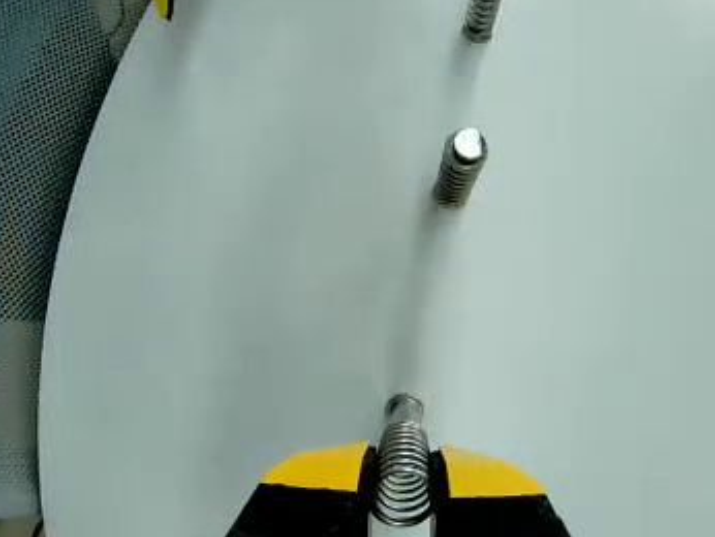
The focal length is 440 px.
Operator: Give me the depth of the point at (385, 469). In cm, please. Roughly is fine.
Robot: 10 centimetres.
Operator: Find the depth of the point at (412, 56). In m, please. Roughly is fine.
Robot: 0.21 metres.
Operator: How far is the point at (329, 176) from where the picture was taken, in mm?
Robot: 208 millimetres.
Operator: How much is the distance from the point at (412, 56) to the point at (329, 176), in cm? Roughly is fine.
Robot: 8 centimetres.
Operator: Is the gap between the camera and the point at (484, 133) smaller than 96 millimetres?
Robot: No.
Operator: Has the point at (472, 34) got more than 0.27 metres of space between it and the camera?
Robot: No.
